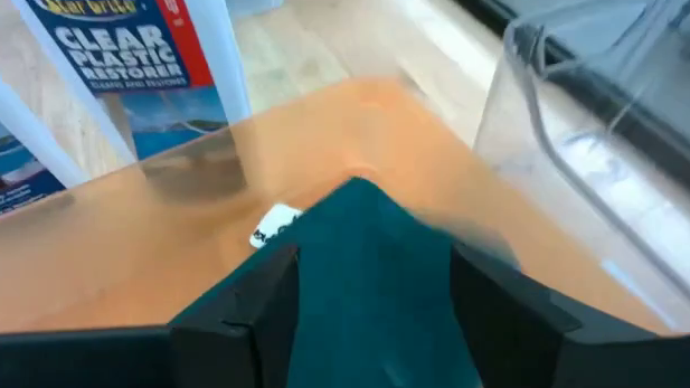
> So which is further, point (268, 116) or point (126, 21)?
A) point (268, 116)
B) point (126, 21)
A) point (268, 116)
> Find the difference in distance from the camera, the dark green cloth at (370, 273) versus point (98, 101).
A) 0.08 m
B) 0.05 m
C) 0.03 m
D) 0.12 m
B) 0.05 m
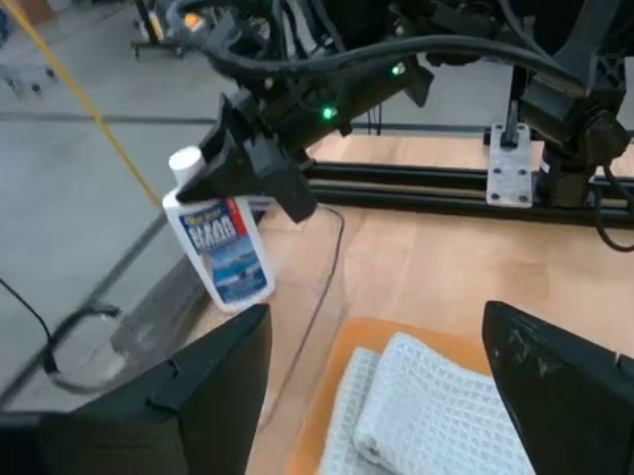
> So which is further, the blue label at (223, 244) or point (45, 74)?
A) point (45, 74)
B) the blue label at (223, 244)
A) point (45, 74)
